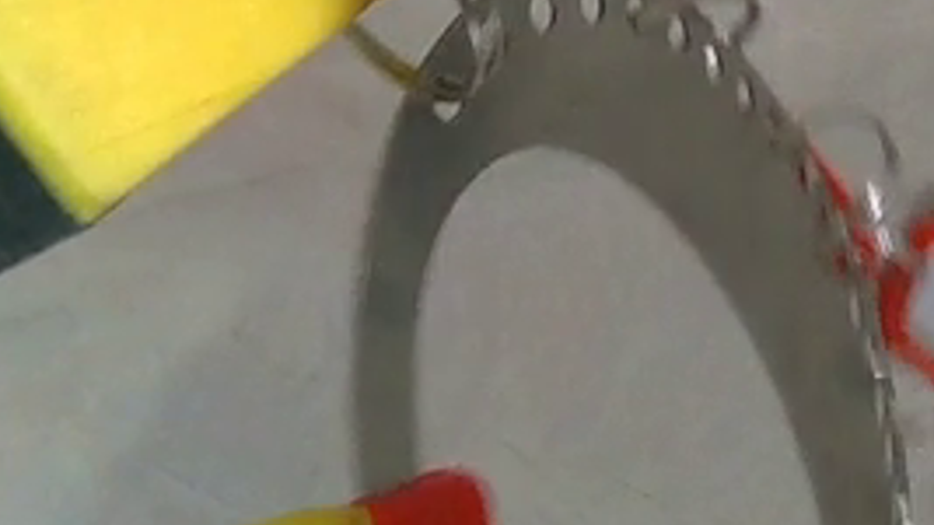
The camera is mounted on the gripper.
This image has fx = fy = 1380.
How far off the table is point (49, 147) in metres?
Relative to the table, the height of point (49, 147) is 0.270 metres.

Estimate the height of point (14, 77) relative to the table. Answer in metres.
Measured up from the table, point (14, 77) is at 0.277 metres.

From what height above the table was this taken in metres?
The lens's height over the table is 0.326 metres.

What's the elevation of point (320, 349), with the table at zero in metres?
Point (320, 349) is 0.000 metres above the table.

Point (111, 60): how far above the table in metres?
Measured up from the table, point (111, 60) is at 0.274 metres.

